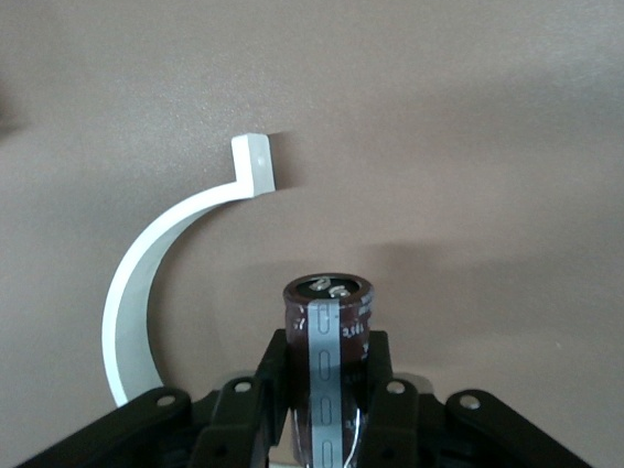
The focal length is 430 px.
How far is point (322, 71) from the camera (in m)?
0.182
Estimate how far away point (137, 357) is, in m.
0.205
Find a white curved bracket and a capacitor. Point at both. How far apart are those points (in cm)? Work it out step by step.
White curved bracket: pixel (130, 369), depth ≈ 20.0 cm
Capacitor: pixel (329, 305), depth ≈ 12.6 cm
Difference in the image plane ≈ 11.0 cm
Depth difference = 20.0 - 12.6 = 7.4 cm
Straight-line distance = √(difference in the image plane² + depth difference²) = √(11.0² + 7.4²) = 13.3 cm
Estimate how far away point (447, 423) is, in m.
0.109
